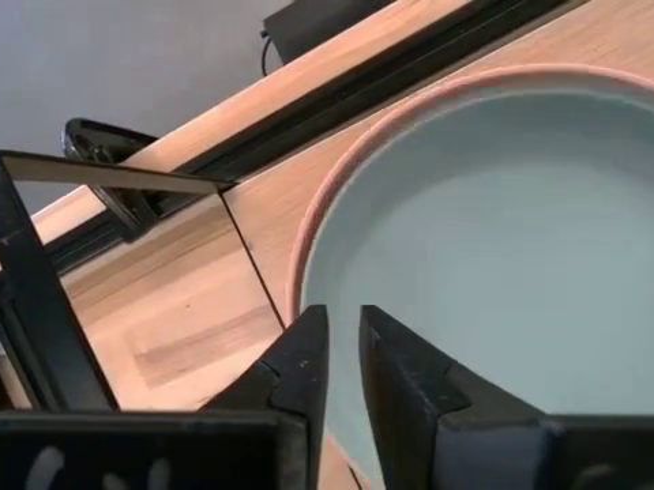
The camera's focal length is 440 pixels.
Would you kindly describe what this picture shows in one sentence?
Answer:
A black gripper is held above a pale green plate with a pinkish rim on a light wooden surface, with black frame parts to the left and a grey area in the upper left.
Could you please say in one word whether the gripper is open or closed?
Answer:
Open
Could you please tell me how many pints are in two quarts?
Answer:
Four pints
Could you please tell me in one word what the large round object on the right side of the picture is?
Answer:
Plate
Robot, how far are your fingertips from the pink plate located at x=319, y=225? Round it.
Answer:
7 cm
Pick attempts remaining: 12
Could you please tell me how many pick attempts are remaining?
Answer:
12 pick attempts
